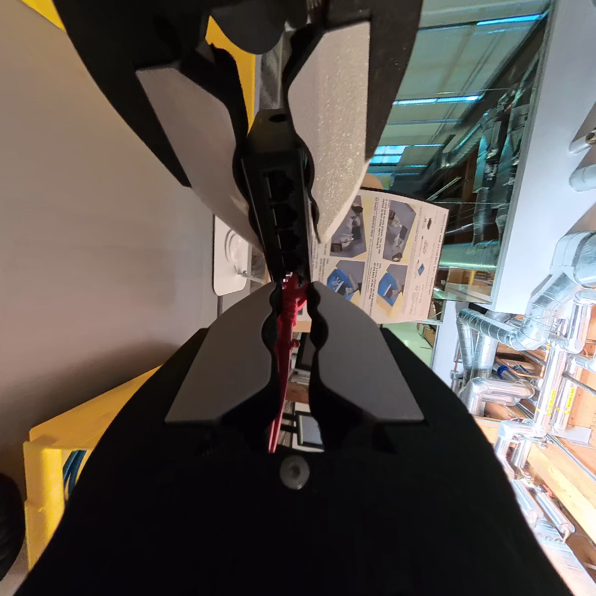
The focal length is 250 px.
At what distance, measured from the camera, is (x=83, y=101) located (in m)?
0.268

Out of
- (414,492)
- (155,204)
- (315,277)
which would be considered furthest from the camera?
(315,277)

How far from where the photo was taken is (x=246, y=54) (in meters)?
0.400

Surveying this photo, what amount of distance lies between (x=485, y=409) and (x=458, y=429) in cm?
432.5

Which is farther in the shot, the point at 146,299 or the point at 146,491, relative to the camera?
the point at 146,299

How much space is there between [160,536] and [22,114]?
0.352 metres

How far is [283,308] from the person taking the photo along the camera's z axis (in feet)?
0.421

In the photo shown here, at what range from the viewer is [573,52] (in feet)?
6.868

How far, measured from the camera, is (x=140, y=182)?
34.6cm

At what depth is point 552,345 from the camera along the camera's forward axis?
229.0cm

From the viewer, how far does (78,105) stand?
10.38 inches

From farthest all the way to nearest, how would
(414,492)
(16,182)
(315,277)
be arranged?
(315,277), (16,182), (414,492)

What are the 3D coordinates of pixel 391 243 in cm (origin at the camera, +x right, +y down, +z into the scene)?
(20.7, -12.1, 55.0)

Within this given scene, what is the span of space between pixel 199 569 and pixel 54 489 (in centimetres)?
32.3

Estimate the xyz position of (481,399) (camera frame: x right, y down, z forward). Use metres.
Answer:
(2.138, 1.176, 2.911)

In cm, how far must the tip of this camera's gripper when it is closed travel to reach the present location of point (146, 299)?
32.9

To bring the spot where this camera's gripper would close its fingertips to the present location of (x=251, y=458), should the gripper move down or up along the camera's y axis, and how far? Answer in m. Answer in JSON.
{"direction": "down", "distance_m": 0.041}

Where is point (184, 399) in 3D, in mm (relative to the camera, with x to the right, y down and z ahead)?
(-31, 28, 69)

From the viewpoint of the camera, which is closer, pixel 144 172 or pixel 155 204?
pixel 144 172

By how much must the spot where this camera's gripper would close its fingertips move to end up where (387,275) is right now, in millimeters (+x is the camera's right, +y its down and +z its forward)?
(204, -43, 419)

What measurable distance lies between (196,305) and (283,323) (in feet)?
1.400

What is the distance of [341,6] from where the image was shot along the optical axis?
67 mm

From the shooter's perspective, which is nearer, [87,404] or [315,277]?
[87,404]

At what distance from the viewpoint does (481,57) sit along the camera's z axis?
351.1 centimetres

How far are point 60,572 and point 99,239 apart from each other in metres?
0.349

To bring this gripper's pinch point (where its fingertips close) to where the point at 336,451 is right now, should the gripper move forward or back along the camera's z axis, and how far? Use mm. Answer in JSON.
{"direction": "back", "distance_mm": 91}

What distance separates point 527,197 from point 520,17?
246.4cm
